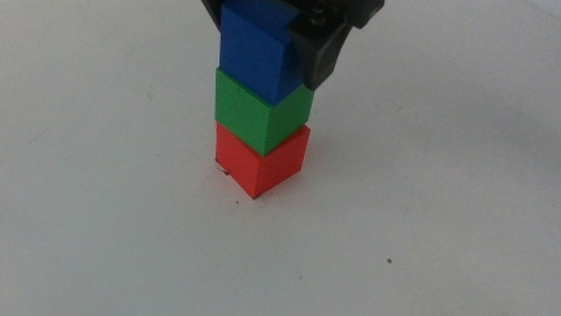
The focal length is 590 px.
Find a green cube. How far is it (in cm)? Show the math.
Pixel: (259, 121)
Edges: (216, 107), (302, 124)
Size in pixels = √((302 - 216)² + (124 - 107)²) = 88 px
Physical size ≈ 6.3 cm
Distance from the camera = focal length · physical size / size in pixels = 590 · 6.3 / 88 = 42.2 cm
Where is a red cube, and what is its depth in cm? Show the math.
Pixel: (259, 172)
Edges: (217, 160), (301, 162)
Size in pixels = √((301 - 217)² + (162 - 160)²) = 84 px
Physical size ≈ 6.7 cm
Distance from the camera = focal length · physical size / size in pixels = 590 · 6.7 / 84 = 47.1 cm
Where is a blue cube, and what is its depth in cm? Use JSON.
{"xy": [259, 57], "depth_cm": 35.2}
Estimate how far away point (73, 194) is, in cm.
46.2
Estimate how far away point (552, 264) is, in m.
0.44
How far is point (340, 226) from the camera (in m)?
0.45
